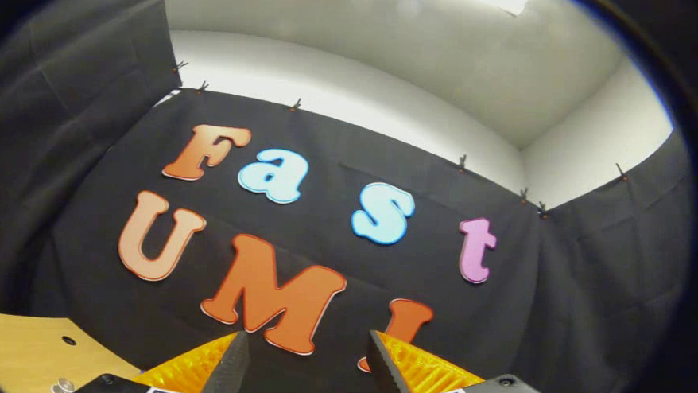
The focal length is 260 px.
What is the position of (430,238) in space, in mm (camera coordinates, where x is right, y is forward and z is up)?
(289, 848, -158)

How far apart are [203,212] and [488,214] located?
110.4cm

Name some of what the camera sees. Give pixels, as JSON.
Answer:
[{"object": "table", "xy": [15, 348]}]

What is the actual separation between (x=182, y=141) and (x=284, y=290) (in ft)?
2.603

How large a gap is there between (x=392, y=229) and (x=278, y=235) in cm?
36.6

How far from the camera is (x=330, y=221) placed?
80.6 cm

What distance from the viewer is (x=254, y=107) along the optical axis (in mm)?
1069

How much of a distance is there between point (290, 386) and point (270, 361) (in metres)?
0.101

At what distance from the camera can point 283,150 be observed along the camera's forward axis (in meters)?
0.935

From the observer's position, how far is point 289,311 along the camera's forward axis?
0.617m

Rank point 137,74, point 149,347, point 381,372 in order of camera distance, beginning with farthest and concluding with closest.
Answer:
point 137,74
point 149,347
point 381,372

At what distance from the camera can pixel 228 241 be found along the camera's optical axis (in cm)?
69.4

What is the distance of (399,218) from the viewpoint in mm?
851

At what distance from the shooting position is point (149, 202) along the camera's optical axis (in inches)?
26.99

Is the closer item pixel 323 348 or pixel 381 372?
pixel 381 372

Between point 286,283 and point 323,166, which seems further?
point 323,166

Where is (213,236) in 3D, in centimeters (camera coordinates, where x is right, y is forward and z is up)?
(-41.5, 69.1, -13.5)

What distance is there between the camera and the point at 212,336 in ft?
1.734
